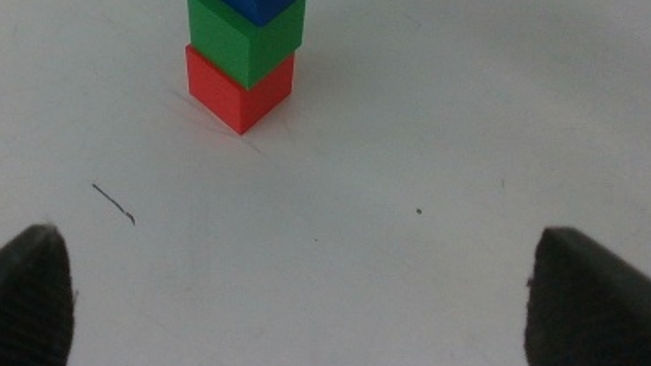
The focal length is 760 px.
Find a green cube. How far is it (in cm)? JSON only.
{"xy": [247, 48], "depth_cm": 43.0}
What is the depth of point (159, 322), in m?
0.435
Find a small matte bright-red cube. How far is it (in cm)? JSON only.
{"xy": [238, 105], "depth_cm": 48.3}
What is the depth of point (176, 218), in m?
0.471
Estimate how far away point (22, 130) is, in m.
0.502
